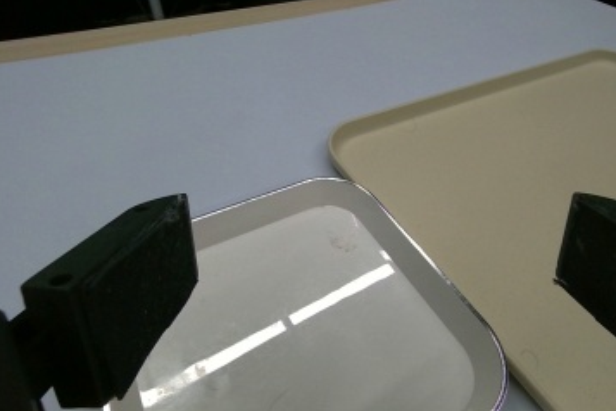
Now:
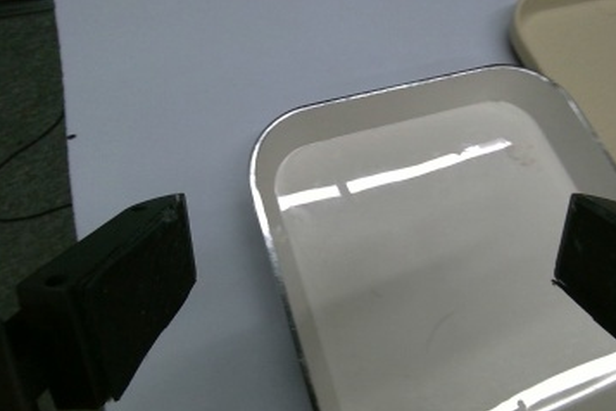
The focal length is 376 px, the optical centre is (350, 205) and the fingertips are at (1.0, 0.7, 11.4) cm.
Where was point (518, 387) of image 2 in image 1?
out of view
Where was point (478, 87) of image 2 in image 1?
[305, 196]
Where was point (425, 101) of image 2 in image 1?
[265, 212]
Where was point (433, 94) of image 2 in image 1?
[271, 205]
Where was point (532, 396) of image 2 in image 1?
out of view
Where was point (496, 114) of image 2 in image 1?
[322, 216]
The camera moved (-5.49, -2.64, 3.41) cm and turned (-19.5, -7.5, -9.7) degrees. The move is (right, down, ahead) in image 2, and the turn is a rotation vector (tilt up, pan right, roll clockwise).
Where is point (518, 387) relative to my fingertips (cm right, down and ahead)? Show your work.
In image 1: out of view, so can't triangulate
Depth by eye ≈ 14.1 cm
Right of the camera = (x - centre x) * depth / focal length = (518 - 350) * 14.1 / 376 = 6.3 cm
Down from the camera = (y - centre y) * depth / focal length = (387 - 205) * 14.1 / 376 = 6.8 cm
Offset = (right, down, depth) - fingertips = (6.3, 6.8, 14.1) - (1.0, 0.7, 11.4) = (5.3, 6.1, 2.7) cm
Between the fingers? no
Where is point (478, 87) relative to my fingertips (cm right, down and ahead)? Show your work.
In image 1: (305, 196)
Lens distortion: small
Without the rotation = (305, 196) rotated by (19.5, 7.5, 9.7) degrees = (367, 59)
Shift in x = 367 - 478 = -111 px
Pixels from centre = 367 - 350 = 17 px
Depth = (focal length * move right - pixels from centre * move ahead) / shift = (376 * (-5.49) - 17 * 3.41) / (-111) = (-2064.24 - 57.97) / (-111) = -2122.21 / (-111) = 19.1 cm
Right of the camera = (x - centre x) * depth / focal length = (478 - 350) * 19.1 / 376 = 6.5 cm
Down from the camera = (y - centre y) * depth / focal length = (87 - 205) * 19.1 / 376 = -6.0 cm
Offset = (right, down, depth) - fingertips = (6.5, -6.0, 19.1) - (1.0, 0.7, 11.4) = (5.5, -6.7, 7.7) cm
Between the fingers? no
